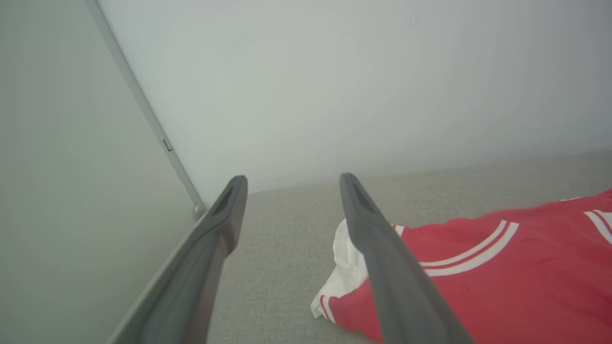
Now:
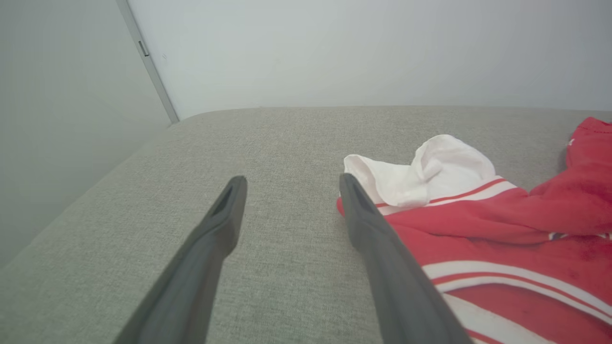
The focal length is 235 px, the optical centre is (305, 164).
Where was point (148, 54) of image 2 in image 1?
[171, 149]
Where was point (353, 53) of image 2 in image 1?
[358, 127]
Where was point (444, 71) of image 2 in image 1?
[445, 132]
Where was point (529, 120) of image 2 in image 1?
[539, 182]
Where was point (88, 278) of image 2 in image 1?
out of view
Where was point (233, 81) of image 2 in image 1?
[249, 162]
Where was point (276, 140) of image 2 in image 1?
[304, 235]
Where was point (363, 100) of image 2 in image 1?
[373, 165]
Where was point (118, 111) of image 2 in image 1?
[148, 206]
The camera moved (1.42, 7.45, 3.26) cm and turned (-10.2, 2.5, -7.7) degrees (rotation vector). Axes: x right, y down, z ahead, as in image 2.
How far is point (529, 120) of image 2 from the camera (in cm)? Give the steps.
Match in image 1: (539, 182)
Lens distortion: too large to triangulate
Depth ≈ 31.8 cm
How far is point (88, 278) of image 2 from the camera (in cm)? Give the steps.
Match in image 1: out of view, so can't triangulate
Depth ≈ 18.7 cm
